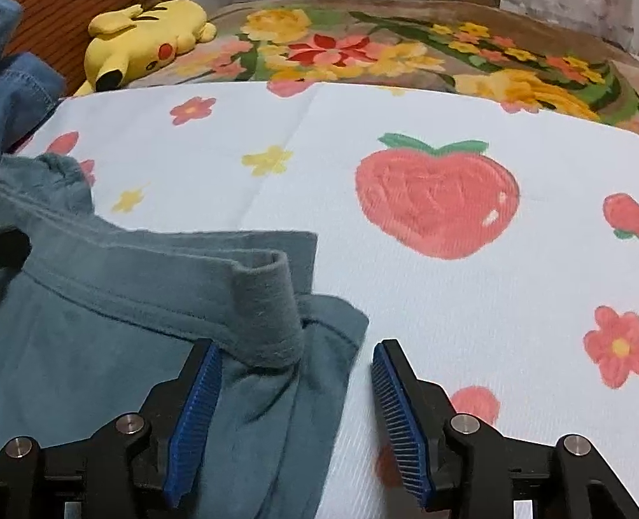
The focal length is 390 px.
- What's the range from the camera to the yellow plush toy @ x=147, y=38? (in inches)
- 28.1 inches
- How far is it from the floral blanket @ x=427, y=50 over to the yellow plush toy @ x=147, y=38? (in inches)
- 23.4 inches
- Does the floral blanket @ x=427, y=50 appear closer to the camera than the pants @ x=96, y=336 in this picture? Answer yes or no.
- No
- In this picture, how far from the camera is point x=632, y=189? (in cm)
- 14.9 centimeters
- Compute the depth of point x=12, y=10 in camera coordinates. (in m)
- 0.215 meters
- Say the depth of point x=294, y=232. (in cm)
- 15.1 centimeters
